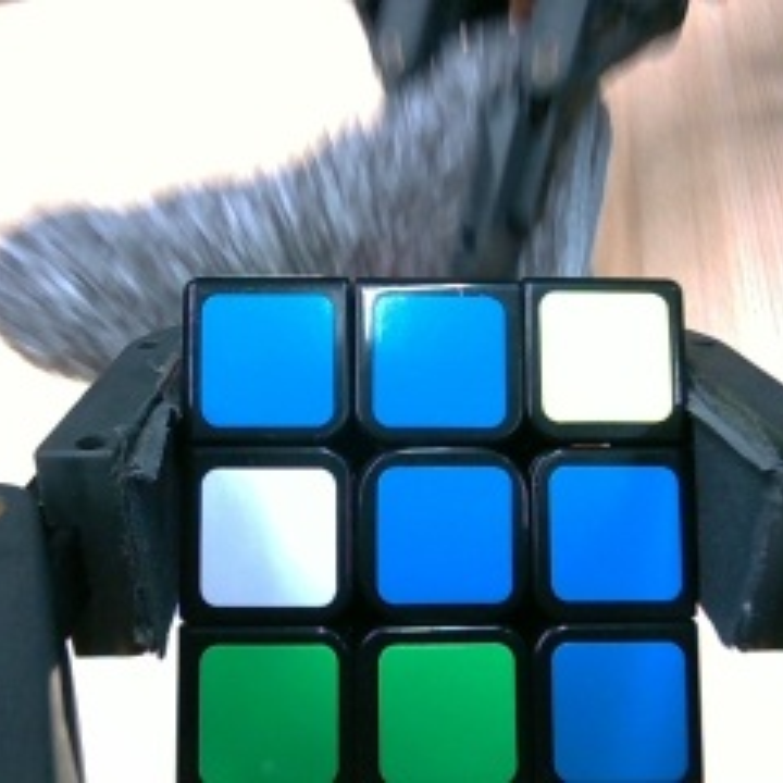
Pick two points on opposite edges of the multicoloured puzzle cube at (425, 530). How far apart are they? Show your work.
Real span ≈ 5.8 cm
Endpoints: (184, 530), (693, 530)
Span in the image = 693 − 184 = 509 px
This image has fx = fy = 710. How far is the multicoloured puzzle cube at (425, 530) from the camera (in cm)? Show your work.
Distance = focal length × real span / span in the image = 710 × 5.8 / 509 = 8.1 cm
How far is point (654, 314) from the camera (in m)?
0.087
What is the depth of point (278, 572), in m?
0.079
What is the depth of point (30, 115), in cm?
40.0
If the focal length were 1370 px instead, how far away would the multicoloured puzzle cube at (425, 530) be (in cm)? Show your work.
Distance = focal length × real span / span in the image = 1370 × 5.8 / 509 = 15.6 cm
